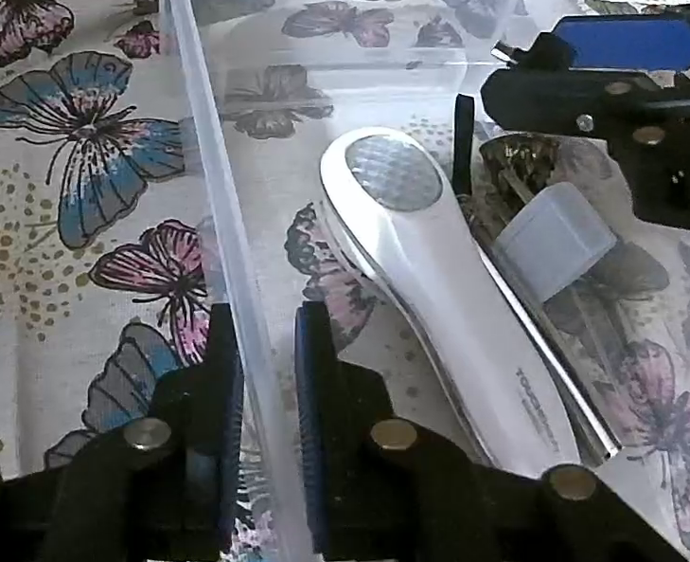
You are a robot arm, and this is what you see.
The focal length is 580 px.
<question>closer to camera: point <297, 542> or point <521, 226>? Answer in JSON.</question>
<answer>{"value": "point <297, 542>"}</answer>
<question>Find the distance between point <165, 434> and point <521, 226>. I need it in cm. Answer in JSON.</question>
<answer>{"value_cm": 15.4}</answer>
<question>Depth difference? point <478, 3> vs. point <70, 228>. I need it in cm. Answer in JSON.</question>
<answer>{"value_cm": 4.3}</answer>
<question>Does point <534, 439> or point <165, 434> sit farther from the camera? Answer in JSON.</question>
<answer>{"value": "point <534, 439>"}</answer>
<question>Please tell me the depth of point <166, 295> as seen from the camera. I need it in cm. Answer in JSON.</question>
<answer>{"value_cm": 18.3}</answer>
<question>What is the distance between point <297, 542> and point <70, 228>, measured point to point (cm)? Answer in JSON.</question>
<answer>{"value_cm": 13.9}</answer>
